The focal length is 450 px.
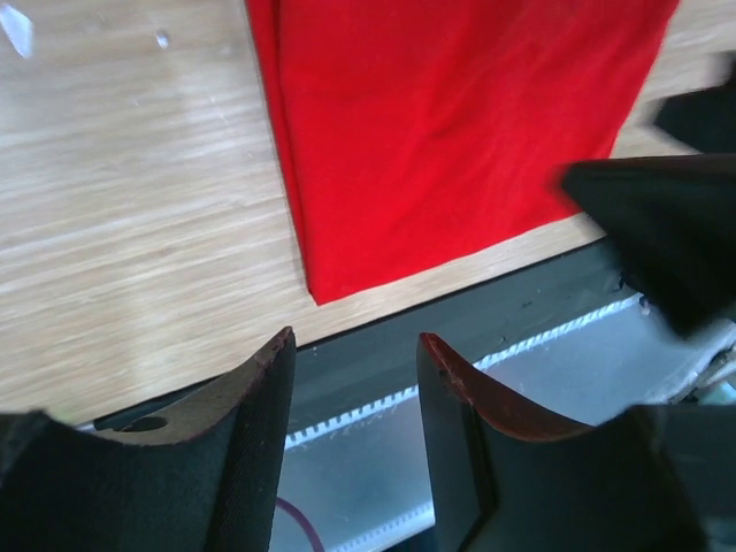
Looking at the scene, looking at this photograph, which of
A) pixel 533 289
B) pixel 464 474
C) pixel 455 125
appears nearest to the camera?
pixel 464 474

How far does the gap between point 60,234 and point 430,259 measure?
0.210 meters

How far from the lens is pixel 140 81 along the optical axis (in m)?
0.183

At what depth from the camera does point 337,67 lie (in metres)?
0.207

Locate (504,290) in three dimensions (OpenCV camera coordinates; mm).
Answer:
(117, 10, 392)

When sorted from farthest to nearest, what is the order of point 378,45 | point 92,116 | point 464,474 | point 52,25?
1. point 378,45
2. point 92,116
3. point 52,25
4. point 464,474

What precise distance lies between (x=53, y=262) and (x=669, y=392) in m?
0.984

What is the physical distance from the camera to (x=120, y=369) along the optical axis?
10.93 inches

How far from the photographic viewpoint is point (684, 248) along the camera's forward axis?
145 millimetres

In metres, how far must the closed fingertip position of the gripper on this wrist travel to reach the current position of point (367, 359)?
0.229

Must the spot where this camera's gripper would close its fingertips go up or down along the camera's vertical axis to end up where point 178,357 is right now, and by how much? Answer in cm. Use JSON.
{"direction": "down", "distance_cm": 3.3}

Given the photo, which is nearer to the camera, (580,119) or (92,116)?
(92,116)

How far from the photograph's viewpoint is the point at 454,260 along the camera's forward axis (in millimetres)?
343

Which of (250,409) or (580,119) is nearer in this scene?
(250,409)

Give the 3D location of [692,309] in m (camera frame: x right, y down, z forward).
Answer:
(0.103, 0.010, 0.142)

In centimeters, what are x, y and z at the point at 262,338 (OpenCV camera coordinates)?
(-7.4, 4.2, 31.2)

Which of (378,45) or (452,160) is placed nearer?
(378,45)

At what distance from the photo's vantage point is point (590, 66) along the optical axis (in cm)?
26.5

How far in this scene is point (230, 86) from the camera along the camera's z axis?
7.80 inches

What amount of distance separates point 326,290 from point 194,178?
10.5cm

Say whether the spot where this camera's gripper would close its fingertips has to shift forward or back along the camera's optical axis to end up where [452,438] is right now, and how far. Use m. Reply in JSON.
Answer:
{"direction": "back", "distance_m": 0.056}

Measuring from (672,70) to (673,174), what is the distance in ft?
0.763

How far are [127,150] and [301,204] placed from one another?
0.279ft

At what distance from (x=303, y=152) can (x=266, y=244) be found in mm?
64

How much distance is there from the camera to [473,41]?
22.7 cm

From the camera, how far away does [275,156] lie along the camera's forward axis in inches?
8.99

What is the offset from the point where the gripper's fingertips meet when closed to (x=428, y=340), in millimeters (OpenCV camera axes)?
(20, 0, -18)
